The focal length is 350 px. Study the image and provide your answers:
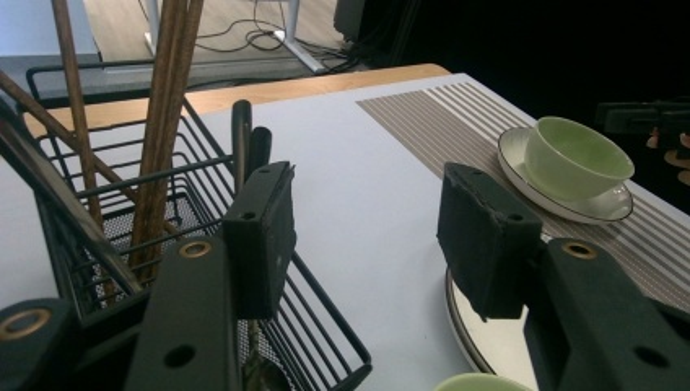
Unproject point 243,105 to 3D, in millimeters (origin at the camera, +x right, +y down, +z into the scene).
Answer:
(-45, -40, 156)

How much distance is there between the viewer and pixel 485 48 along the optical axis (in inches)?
58.40

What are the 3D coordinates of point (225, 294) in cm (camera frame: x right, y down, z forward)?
(-2.1, 1.7, 6.1)

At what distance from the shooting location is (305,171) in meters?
0.39

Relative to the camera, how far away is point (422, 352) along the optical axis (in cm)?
27.4

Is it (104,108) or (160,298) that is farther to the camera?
(104,108)

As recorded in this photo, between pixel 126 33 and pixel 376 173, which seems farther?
pixel 126 33

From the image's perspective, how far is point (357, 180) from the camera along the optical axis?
1.324ft

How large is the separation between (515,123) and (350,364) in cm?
51.5

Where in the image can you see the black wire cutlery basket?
(122, 237)

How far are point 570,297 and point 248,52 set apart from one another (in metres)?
2.15

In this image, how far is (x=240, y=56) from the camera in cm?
191.8

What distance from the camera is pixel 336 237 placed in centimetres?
33.7

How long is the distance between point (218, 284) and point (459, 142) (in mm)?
497

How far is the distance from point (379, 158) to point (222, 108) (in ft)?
0.73

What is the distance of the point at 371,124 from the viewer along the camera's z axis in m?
0.49

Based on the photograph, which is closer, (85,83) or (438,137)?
(438,137)

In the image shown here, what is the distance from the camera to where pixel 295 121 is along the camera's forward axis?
458 millimetres
